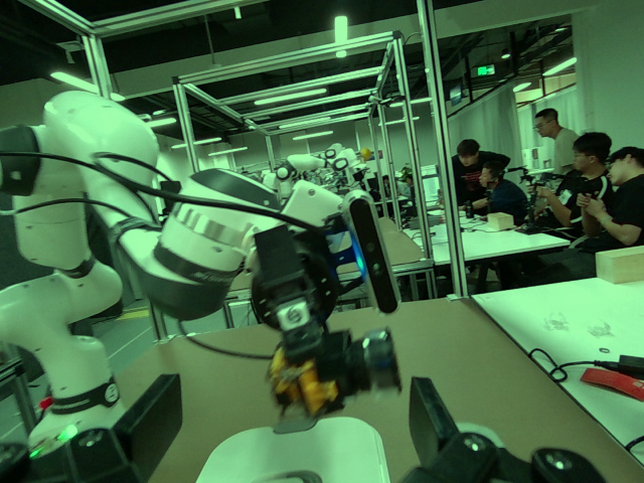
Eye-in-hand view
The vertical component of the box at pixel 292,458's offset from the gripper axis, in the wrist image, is 0.249 m down.
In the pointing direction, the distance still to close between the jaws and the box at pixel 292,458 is 0.299 m.
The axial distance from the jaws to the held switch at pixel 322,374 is 0.140 m.
